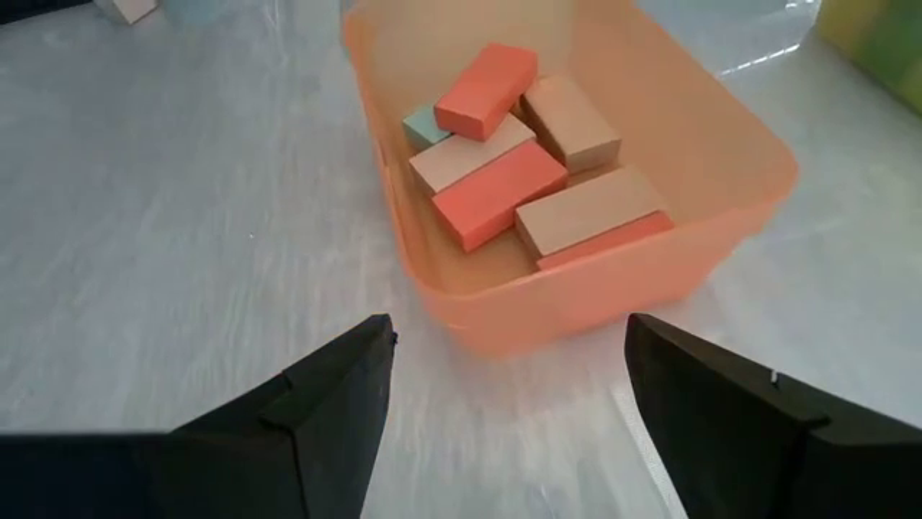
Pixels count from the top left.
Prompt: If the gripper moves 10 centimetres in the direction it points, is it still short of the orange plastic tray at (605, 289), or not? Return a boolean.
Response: false

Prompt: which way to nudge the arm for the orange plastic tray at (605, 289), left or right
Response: Right!

